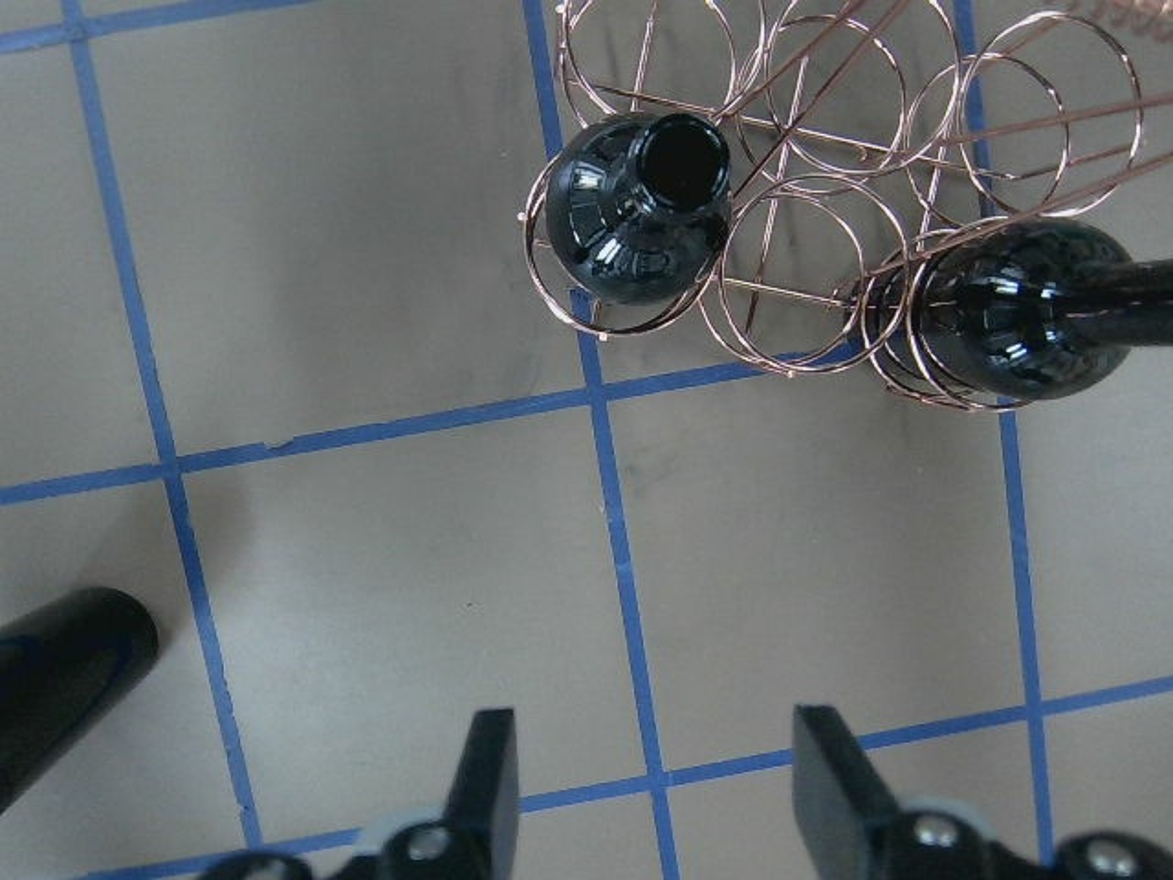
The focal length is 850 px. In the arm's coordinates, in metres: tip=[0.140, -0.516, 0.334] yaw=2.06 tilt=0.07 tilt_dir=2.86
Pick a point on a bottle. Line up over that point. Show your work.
Bottle: pixel (636, 193)
Spot straight below the gripper: (585, 505)
Offset right in the image: about 0.007 m
Offset up in the image: about 0.119 m
Image right, in the arm's axes = (cos(yaw), sin(yaw)) = (cos(2.06), sin(2.06)) = (-0.470, 0.883)
Image up, in the arm's axes = (-sin(yaw), cos(yaw)) = (-0.883, -0.470)
Move = offset right * image right + offset up * image up = 0.007 * (-0.470, 0.883) + 0.119 * (-0.883, -0.470) = (-0.108, -0.050) m
Goal = tip + move = (0.140, -0.516) + (-0.108, -0.050) = (0.032, -0.566) m
Distance to move = sqrt((-0.108)^2 + (-0.050)^2) = 0.119 m
Lined up before the move (within 0.02 m)? 0.119 >= 0.02, so no
